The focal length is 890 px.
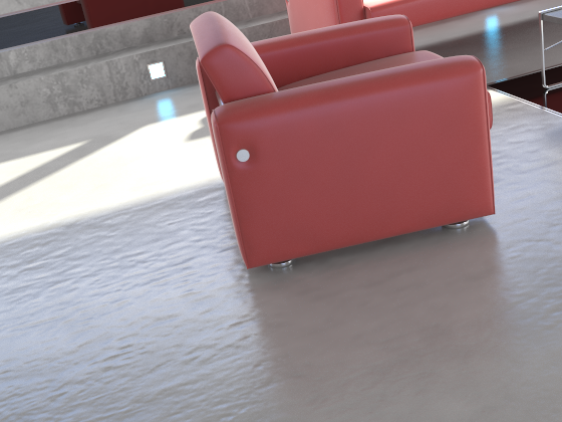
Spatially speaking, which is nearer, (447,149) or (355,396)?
(355,396)

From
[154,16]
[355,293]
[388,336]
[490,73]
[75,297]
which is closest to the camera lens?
[388,336]

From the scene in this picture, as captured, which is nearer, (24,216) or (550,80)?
(24,216)

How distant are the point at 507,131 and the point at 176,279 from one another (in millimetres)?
1949

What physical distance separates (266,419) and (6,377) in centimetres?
105

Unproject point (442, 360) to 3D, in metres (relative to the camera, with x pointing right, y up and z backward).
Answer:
(0.50, -0.46, -2.74)

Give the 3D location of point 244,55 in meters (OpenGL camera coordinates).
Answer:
(-0.14, 0.58, -3.37)

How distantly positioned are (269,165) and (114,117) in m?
3.05

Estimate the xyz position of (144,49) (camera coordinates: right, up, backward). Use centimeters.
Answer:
(-100, 117, -654)

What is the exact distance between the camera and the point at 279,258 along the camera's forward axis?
347cm

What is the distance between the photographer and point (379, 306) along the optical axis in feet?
10.2

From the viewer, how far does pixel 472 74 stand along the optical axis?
10.9 feet

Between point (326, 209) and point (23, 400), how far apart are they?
1.30 metres

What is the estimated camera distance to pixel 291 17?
6295 millimetres

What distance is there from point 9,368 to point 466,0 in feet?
12.2

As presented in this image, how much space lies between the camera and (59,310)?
11.6ft

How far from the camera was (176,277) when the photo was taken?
3.62 metres

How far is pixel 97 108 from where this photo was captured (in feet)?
21.1

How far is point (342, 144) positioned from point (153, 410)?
1.22 metres

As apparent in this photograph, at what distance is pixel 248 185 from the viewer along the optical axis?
334 cm

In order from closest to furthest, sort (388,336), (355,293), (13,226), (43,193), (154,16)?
(388,336)
(355,293)
(13,226)
(43,193)
(154,16)

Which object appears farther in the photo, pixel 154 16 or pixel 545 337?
pixel 154 16

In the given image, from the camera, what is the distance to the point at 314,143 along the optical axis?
3.31m
